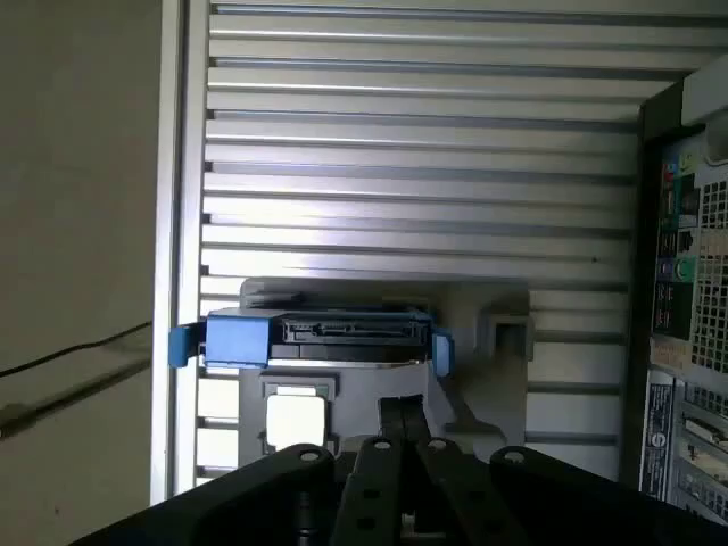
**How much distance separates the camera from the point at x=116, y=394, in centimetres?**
That's 116.2 cm.

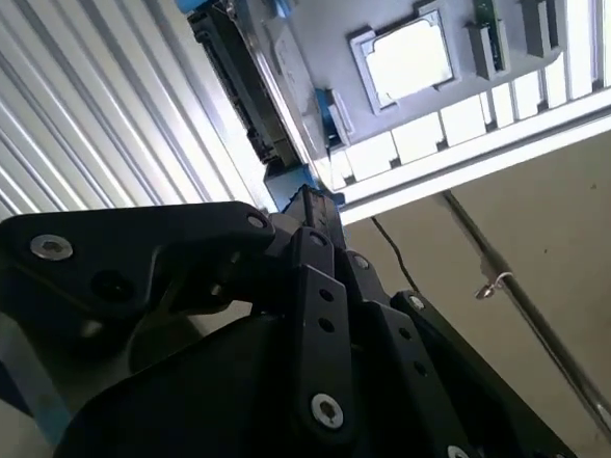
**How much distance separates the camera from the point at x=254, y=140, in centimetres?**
That's 16.7 cm.

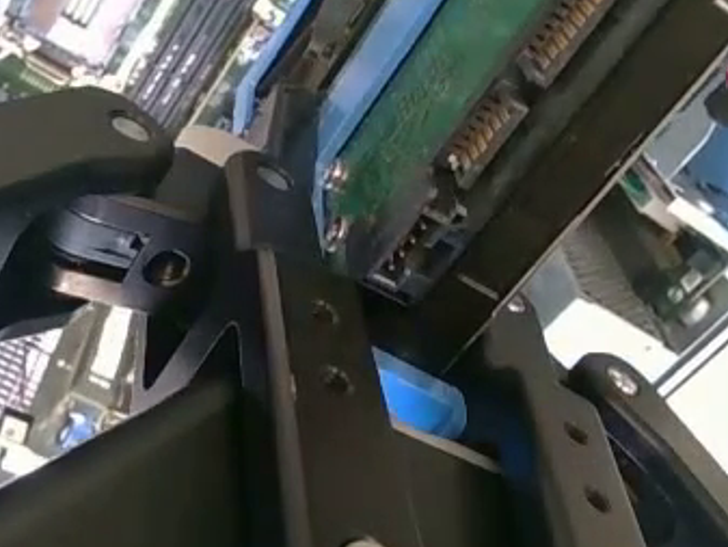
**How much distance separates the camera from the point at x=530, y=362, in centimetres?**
That's 11.2 cm.

